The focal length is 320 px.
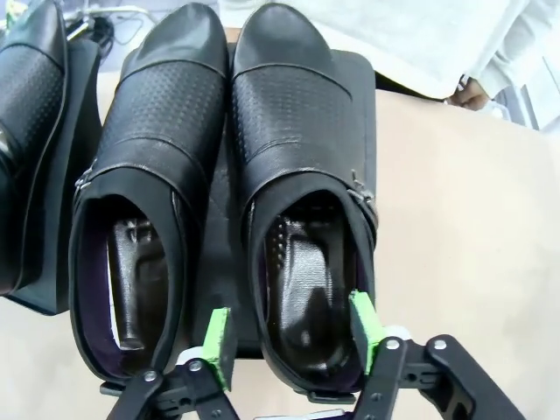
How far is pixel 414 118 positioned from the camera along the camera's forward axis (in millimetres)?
359

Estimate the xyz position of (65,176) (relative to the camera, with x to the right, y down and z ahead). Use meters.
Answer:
(-0.180, -0.030, 0.222)

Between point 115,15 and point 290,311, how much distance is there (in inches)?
62.23

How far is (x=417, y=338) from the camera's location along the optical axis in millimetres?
306

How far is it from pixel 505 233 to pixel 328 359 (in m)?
0.340

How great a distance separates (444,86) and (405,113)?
69 millimetres

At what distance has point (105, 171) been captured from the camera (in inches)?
5.60

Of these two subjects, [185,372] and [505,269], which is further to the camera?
[505,269]

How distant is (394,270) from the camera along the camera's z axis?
1.044 feet

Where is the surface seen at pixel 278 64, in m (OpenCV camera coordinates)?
(0.000, -0.097, 0.191)

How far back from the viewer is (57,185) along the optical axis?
22.0 centimetres

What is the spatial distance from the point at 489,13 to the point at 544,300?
0.405m

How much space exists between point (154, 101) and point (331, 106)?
109 millimetres

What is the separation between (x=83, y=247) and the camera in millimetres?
150

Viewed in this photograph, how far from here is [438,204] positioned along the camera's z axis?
1.115 feet

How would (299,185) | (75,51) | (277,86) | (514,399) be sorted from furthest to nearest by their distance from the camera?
(514,399), (75,51), (277,86), (299,185)

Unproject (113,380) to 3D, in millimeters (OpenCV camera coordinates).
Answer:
(-87, 88, 134)

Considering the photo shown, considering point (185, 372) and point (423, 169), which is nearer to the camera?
point (185, 372)

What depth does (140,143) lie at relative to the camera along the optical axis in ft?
0.507

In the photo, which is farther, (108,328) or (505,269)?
(505,269)

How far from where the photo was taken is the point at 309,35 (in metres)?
0.205

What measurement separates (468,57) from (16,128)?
1.586ft

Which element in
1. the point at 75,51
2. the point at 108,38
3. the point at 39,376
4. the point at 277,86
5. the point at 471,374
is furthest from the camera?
the point at 108,38
